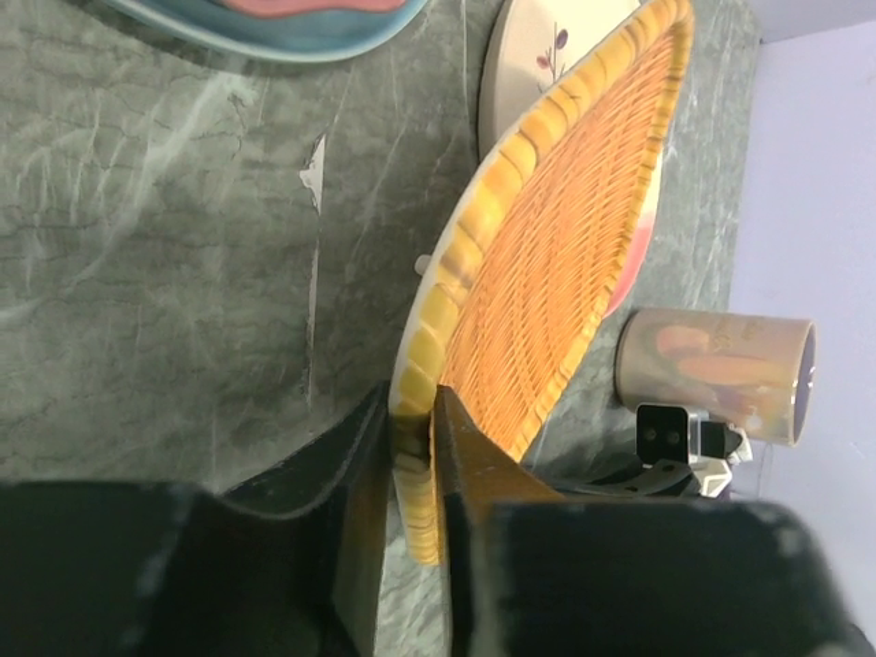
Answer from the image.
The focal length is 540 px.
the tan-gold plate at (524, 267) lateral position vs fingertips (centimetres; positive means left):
-4
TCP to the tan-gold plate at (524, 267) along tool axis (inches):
3
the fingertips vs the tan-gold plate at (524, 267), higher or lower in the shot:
lower
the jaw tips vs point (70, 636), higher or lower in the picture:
higher
